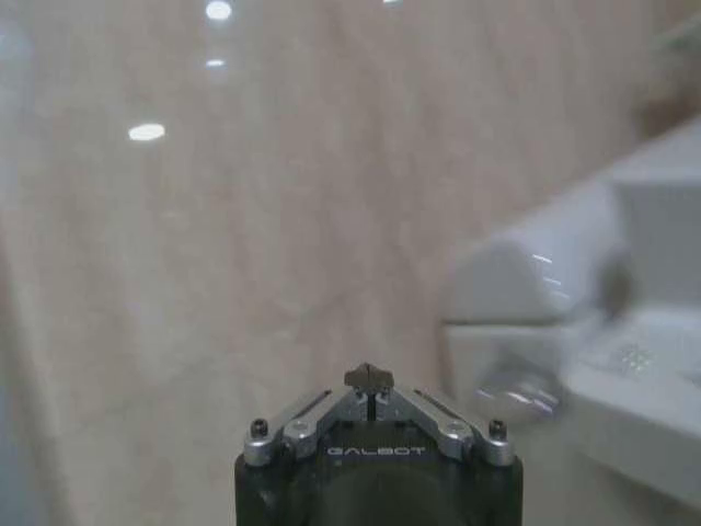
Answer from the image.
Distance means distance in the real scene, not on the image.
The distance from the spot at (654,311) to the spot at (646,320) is 0.7 cm.
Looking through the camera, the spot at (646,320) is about 25.9 cm away.
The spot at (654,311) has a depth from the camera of 25.7 cm.
